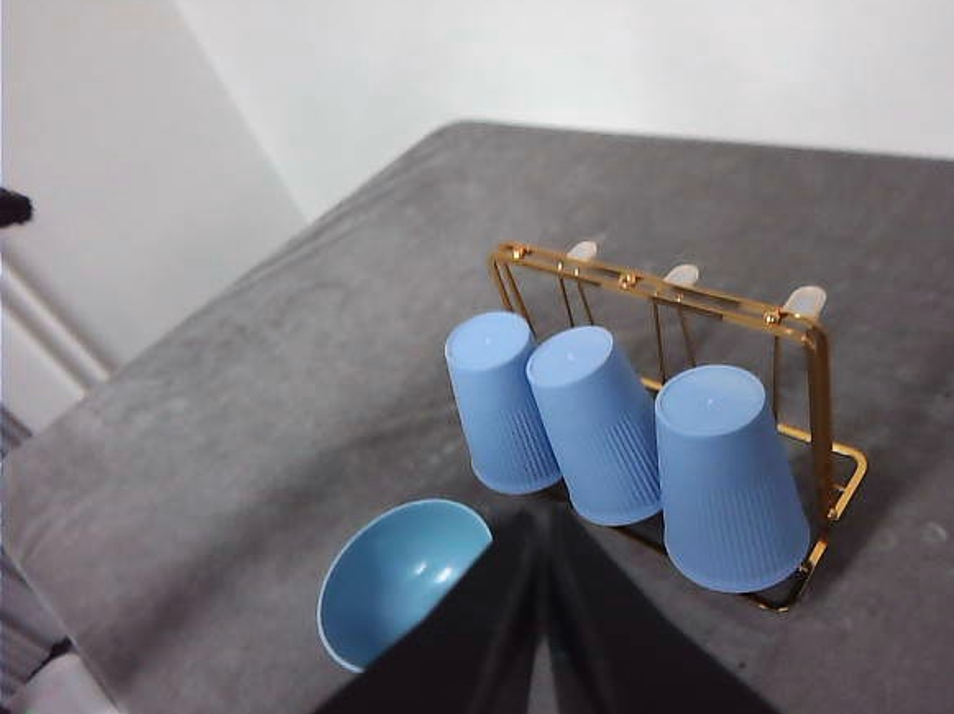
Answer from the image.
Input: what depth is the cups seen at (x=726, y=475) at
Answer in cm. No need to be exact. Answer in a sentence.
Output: From where the picture was taken, the cups seen at (x=726, y=475) is about 37cm away.
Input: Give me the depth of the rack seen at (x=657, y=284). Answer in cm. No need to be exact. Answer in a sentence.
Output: In camera coordinates, the rack seen at (x=657, y=284) has a depth of 42cm.
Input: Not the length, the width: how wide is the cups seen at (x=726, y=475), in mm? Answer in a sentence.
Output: The span of the cups seen at (x=726, y=475) from edge to edge is 69mm.
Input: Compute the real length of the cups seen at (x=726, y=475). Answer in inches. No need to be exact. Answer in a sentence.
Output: The longest measurement of the cups seen at (x=726, y=475) is around 5in.
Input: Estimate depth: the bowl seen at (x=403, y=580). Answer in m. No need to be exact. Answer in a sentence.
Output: Along the camera's viewing axis, the bowl seen at (x=403, y=580) is 0.52m out.
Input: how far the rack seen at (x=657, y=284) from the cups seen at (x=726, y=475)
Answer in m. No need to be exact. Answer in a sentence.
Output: A straight line from the rack seen at (x=657, y=284) to the cups seen at (x=726, y=475) would be 0.11m long.
